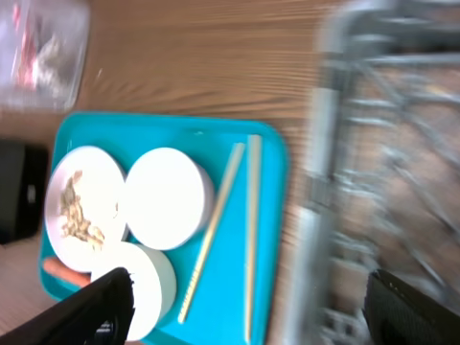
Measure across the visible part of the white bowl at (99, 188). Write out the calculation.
Real size ≈ 19.2 cm
Edge pixels: (81, 147), (88, 271)
Apparent size = √((88 - 81)² + (271 - 147)²) = 124 px
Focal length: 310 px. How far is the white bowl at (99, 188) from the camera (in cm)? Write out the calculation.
Distance from the camera = focal length × real size / apparent size = 310 × 19.2 / 124 = 48.0 cm
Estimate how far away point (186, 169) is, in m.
0.36
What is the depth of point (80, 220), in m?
0.48
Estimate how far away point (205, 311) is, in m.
0.39
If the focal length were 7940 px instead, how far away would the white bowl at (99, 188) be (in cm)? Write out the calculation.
Distance from the camera = focal length × real size / apparent size = 7940 × 19.2 / 124 = 1229.4 cm
